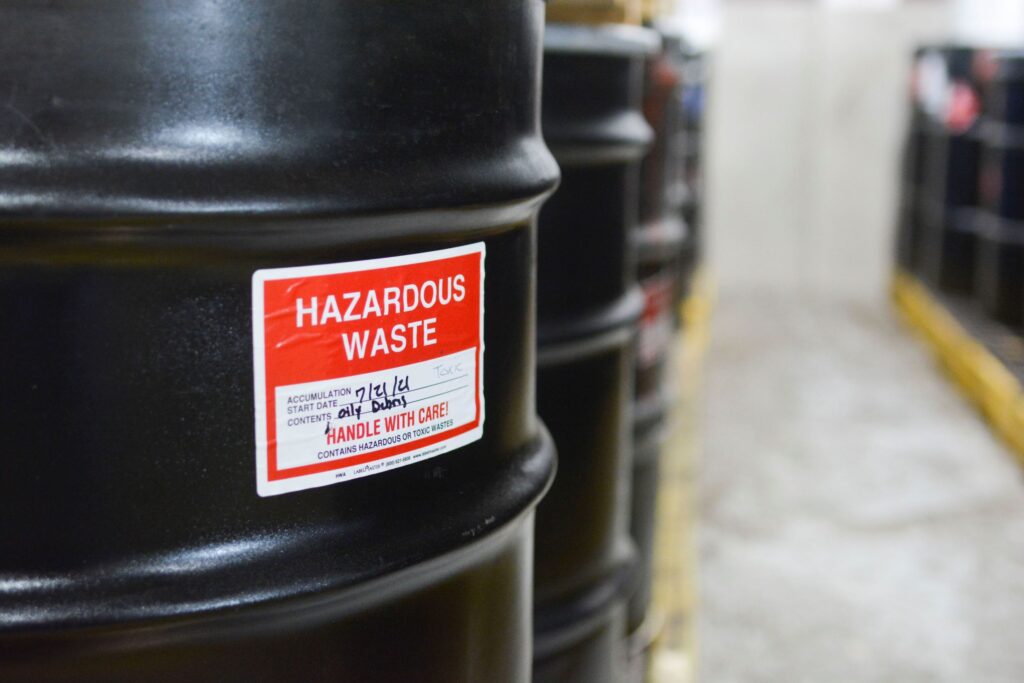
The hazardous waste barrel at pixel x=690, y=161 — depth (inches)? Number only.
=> 188.1
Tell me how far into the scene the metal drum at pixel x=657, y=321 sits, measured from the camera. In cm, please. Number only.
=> 239.3
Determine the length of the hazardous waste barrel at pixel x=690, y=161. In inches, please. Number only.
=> 26.6
